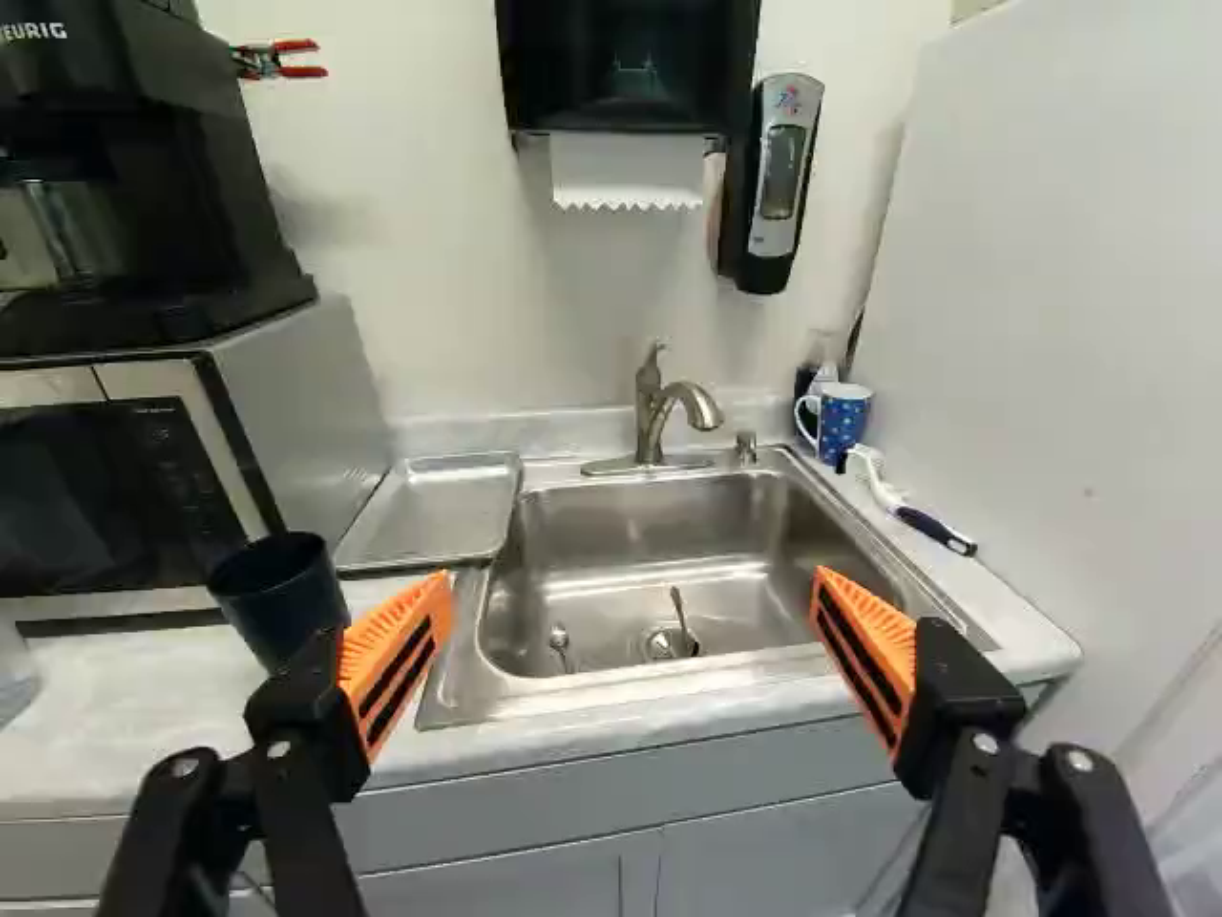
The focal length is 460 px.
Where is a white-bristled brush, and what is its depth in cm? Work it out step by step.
Position in the image: (863, 457)
Edge pixels: (846, 451), (973, 553)
Apparent span = sqrt((973 - 846)^2 + (553 - 451)^2) = 163 px
Actual span: about 26.8 cm
Depth = focal length * actual span / apparent span = 460 * 26.8 / 163 = 75.6 cm
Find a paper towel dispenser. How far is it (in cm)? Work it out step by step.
Position in the image: (587, 65)
Edge pixels: (503, 68), (751, 68)
Apparent span = 751 - 503 = 248 px
Actual span: about 28.6 cm
Depth = focal length * actual span / apparent span = 460 * 28.6 / 248 = 53.0 cm
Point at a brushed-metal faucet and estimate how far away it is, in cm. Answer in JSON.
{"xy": [655, 400], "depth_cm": 77.4}
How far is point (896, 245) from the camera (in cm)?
75.4
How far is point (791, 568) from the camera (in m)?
0.867
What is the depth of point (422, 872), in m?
0.515
